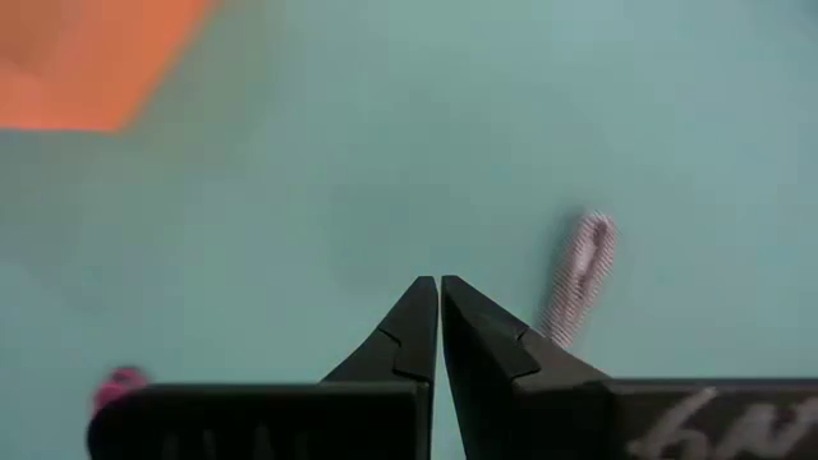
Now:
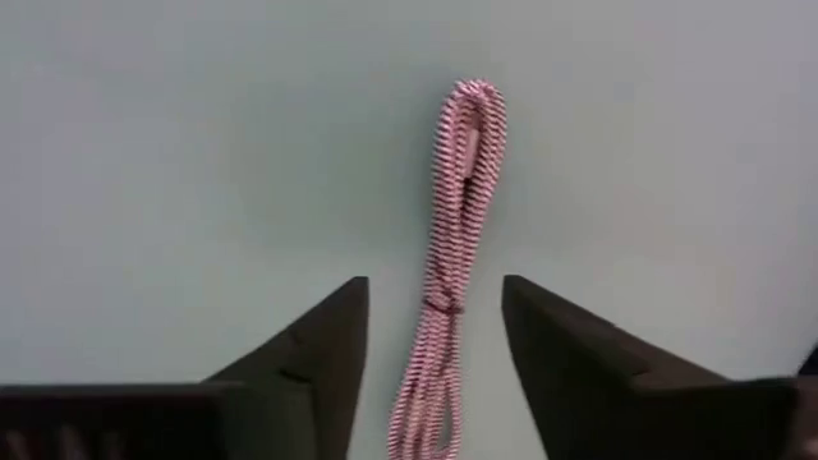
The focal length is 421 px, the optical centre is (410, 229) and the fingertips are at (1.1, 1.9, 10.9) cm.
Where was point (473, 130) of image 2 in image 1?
[593, 245]
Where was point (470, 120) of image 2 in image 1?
[594, 238]
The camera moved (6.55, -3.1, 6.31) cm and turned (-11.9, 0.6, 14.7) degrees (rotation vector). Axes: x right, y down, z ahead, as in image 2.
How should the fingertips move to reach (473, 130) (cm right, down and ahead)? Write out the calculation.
Same point in image 1: (593, 245)
Lens distortion: small
Corrected for the turn = (593, 245) rotated by (11.9, -0.6, -14.7) degrees = (579, 110)
Disparity in x = 579 − 473 = 106 px
Pixels from centre = 579 − 410 = 169 px
Depth = (focal length × move right − pixels from centre × move ahead) / disparity = (421 × 6.55 − 169 × 6.31) / 106 = (2757.55 − 1066.39) / 106 = 1691.16 / 106 = 16.0 cm
Right of the camera = (x − centre x) × depth / focal length = (473 − 410) × 16.0 / 421 = 2.4 cm
Down from the camera = (y − centre y) × depth / focal length = (130 − 229) × 16.0 / 421 = -3.8 cm
From the fingertips = (right, down, depth) − fingertips = (2.4, -3.8, 16.0) − (1.1, 1.9, 10.9) = (1.3, -5.7, 5.1) cm
Between the fingers? no
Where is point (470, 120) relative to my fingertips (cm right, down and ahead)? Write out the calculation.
Same point in image 1: (594, 238)
Lens distortion: small
Corrected for the turn = (594, 238) rotated by (11.9, -0.6, -14.7) degrees = (579, 103)
Disparity in x = 579 − 470 = 109 px
Pixels from centre = 579 − 410 = 169 px
Depth = (focal length × move right − pixels from centre × move ahead) / disparity = (421 × 6.55 − 169 × 6.31) / 109 = (2757.55 − 1066.39) / 109 = 1691.16 / 109 = 15.5 cm
Right of the camera = (x − centre x) × depth / focal length = (470 − 410) × 15.5 / 421 = 2.2 cm
Down from the camera = (y − centre y) × depth / focal length = (120 − 229) × 15.5 / 421 = -4.0 cm
From the fingertips = (right, down, depth) − fingertips = (2.2, -4.0, 15.5) − (1.1, 1.9, 10.9) = (1.1, -5.9, 4.6) cm
Between the fingers? no
